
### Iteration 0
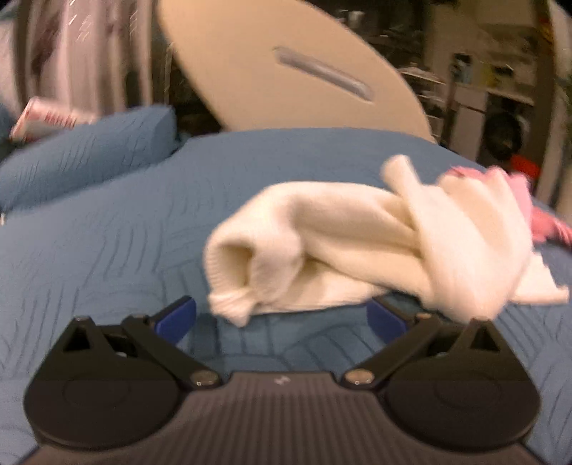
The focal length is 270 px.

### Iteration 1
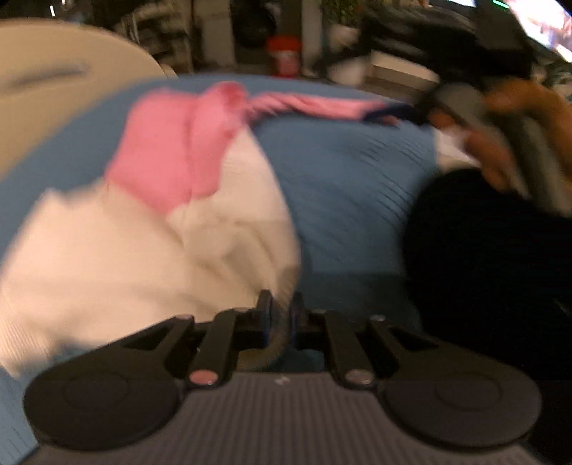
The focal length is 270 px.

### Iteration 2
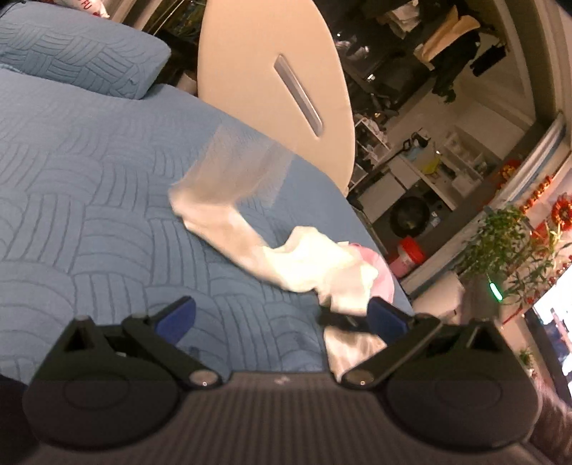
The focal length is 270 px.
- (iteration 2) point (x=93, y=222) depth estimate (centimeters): 24.5
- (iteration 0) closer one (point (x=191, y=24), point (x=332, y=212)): point (x=332, y=212)
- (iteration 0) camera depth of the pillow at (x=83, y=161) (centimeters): 46.9
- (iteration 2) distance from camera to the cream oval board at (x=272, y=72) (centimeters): 93.9
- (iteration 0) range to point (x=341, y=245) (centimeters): 17.9
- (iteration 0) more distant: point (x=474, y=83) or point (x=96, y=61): point (x=474, y=83)
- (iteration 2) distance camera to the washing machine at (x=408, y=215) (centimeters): 293.2
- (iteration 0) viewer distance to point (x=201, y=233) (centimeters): 31.2
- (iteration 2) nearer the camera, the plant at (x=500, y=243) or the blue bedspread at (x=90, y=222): blue bedspread
